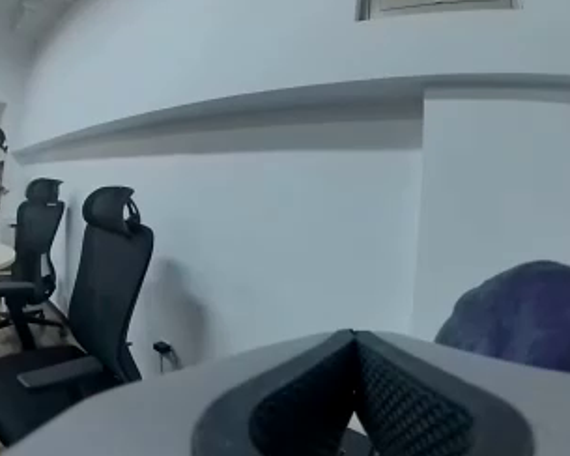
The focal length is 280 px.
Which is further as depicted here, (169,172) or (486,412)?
(169,172)

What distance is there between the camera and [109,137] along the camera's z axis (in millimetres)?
1746

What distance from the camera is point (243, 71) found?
0.88 m

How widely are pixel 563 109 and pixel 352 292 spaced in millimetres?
792

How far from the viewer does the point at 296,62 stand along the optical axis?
0.77m

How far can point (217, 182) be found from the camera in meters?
1.17

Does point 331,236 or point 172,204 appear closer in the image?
point 331,236

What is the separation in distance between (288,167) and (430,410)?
3.140 feet

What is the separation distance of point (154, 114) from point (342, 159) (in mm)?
926

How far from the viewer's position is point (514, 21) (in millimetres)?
425

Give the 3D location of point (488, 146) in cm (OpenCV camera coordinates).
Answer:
(47.6, -18.8, 53.4)

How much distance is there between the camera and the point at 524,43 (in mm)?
421

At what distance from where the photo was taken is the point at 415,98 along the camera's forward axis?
0.69 m

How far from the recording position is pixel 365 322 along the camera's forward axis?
85.6cm

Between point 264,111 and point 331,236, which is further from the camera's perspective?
point 264,111

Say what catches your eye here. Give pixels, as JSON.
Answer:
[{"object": "cloth", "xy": [535, 309]}]

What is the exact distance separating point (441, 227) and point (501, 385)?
0.64 m

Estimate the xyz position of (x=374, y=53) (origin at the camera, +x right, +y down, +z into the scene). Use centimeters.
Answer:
(22.1, -46.4, 63.1)
